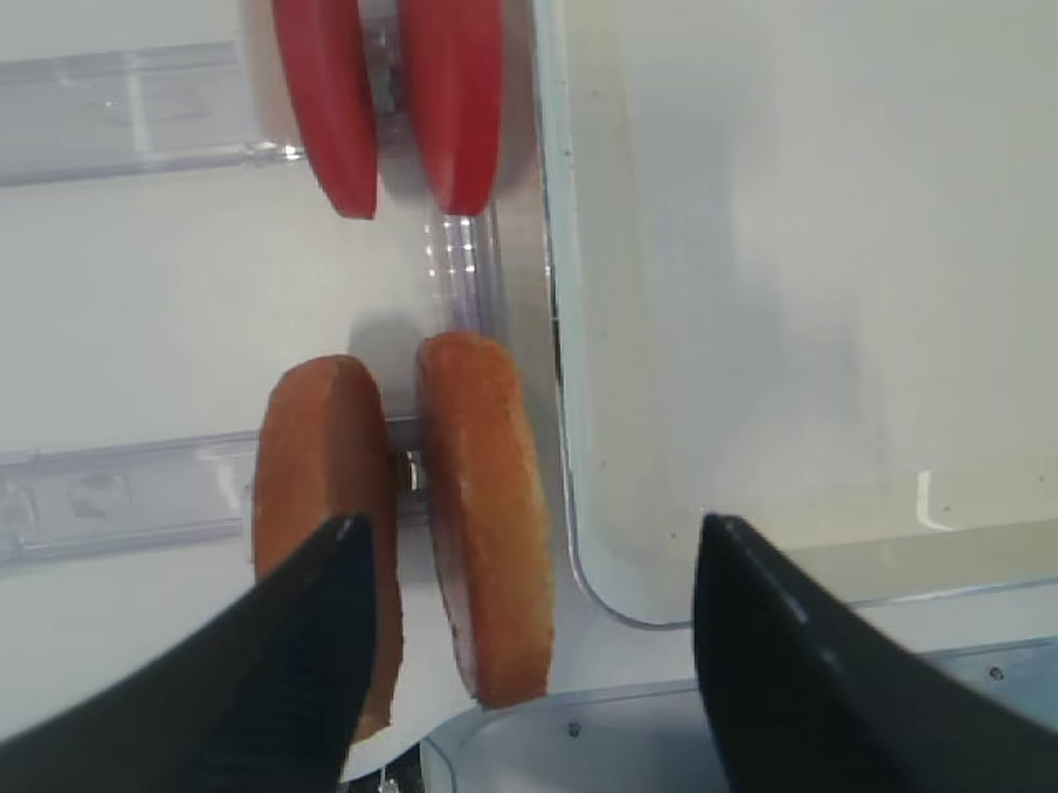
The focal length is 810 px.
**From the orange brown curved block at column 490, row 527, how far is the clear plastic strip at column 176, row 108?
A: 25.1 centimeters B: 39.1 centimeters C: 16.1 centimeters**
C: 16.1 centimeters

